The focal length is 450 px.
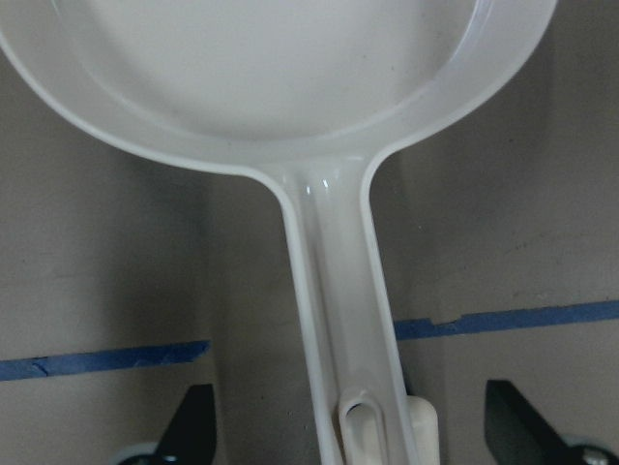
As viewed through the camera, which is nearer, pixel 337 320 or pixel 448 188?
pixel 337 320

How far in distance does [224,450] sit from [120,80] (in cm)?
18.5

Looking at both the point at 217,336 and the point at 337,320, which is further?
the point at 217,336

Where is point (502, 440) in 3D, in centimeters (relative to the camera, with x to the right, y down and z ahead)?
(5.7, 6.2, 13.4)

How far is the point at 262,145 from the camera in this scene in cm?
20.7

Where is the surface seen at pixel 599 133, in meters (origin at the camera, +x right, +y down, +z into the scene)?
(0.144, -0.051, 0.224)

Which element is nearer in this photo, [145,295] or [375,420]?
[375,420]

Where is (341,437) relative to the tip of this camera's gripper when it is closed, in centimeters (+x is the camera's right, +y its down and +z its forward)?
(-0.3, 0.9, -1.4)

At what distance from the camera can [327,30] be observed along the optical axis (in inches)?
8.22

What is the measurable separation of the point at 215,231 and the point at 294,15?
10.7 centimetres

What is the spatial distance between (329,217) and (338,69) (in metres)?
0.094

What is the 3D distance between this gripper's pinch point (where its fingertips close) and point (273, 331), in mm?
70

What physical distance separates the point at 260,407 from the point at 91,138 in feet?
0.502

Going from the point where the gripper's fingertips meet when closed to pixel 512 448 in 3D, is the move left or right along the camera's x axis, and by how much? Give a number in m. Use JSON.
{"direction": "right", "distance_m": 0.044}

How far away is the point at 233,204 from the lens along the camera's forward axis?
21.5 cm

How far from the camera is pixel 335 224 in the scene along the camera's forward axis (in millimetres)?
150

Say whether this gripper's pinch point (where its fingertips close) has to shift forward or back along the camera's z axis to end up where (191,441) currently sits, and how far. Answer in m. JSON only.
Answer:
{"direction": "back", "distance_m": 0.043}

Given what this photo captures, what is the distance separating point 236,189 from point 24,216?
99mm

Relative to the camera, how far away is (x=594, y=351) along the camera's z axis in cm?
23.5

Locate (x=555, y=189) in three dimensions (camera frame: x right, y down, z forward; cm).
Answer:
(12.2, -2.3, 22.5)

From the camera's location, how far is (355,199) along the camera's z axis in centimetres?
15.0

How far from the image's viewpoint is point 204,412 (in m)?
0.132

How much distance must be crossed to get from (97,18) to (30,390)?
178 mm

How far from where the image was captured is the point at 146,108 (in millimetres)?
203

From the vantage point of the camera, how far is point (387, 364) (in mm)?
146
